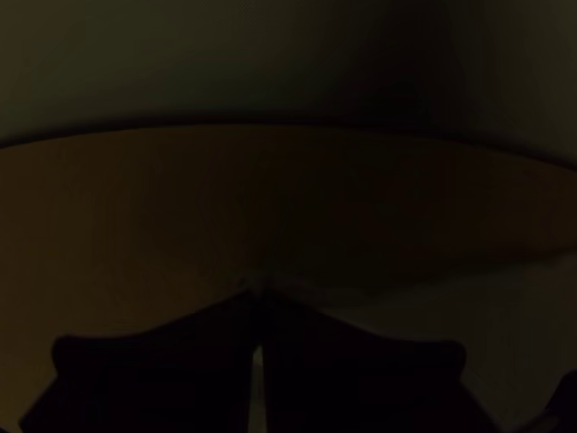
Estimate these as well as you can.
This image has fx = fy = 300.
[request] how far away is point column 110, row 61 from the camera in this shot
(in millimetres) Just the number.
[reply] 115
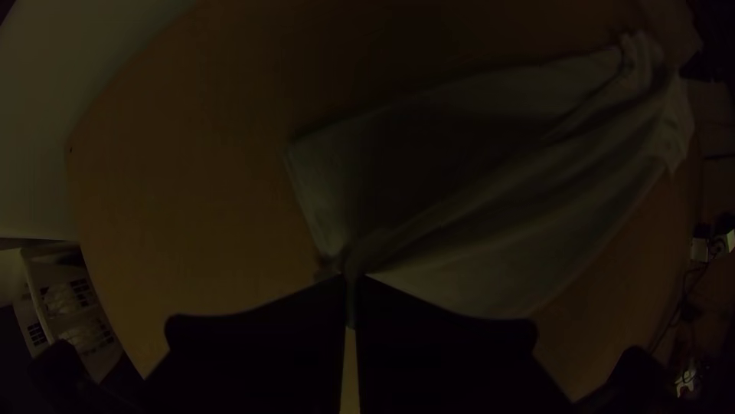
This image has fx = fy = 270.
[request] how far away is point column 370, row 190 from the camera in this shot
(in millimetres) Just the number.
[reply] 156
